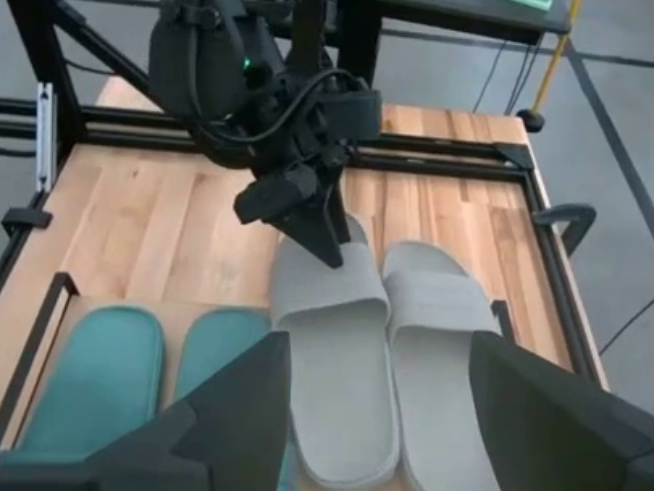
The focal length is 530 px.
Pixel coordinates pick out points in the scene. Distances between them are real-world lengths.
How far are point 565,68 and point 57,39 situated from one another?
9.306 feet

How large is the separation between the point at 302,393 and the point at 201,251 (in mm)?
361

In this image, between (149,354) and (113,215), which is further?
(113,215)

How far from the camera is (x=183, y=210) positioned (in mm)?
766

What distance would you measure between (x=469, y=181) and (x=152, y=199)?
50.1 centimetres

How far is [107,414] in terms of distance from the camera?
0.386 metres

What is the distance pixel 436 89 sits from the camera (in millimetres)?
2608

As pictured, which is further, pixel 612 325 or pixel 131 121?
pixel 612 325

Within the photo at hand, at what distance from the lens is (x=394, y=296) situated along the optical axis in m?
0.459

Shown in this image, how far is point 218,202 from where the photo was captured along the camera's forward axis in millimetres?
782

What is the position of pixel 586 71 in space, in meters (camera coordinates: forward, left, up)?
(2.879, -1.442, 0.963)

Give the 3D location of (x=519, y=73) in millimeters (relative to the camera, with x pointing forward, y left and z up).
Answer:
(2766, -1019, 911)

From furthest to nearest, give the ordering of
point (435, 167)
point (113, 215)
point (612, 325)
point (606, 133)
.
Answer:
point (606, 133)
point (612, 325)
point (435, 167)
point (113, 215)

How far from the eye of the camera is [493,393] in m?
0.093

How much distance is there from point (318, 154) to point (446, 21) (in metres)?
0.719

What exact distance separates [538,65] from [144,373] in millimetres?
3004

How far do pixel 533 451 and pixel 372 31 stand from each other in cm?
105.0

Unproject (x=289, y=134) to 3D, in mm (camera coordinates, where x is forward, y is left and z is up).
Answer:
(384, 27, 80)

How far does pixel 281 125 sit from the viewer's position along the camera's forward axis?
0.378 metres

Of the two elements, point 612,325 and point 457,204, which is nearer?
point 457,204

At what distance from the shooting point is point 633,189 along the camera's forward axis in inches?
89.34

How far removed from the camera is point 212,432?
64 mm

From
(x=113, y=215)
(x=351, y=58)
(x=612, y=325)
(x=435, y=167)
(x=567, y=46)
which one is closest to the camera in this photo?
(x=113, y=215)
